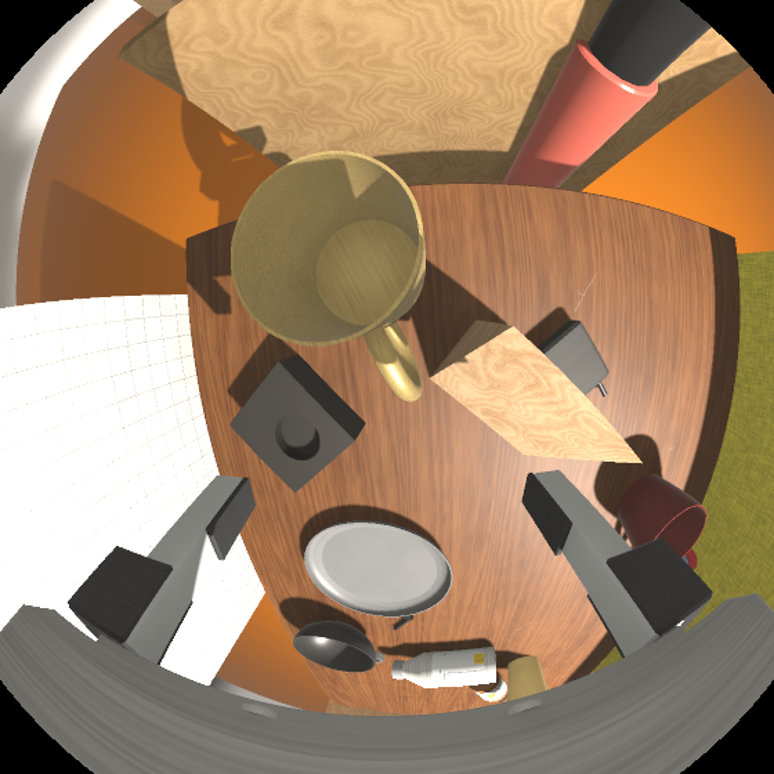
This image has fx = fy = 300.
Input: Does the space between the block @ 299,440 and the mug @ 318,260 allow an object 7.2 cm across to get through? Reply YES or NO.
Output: NO.
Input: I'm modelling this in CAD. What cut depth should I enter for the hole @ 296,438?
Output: 1.1 cm.
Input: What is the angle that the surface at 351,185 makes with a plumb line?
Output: 1°.
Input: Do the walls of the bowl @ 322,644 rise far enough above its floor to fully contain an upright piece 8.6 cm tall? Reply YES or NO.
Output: NO.
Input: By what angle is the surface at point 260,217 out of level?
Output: 90°.
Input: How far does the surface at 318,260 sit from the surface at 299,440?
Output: 13.3 cm.
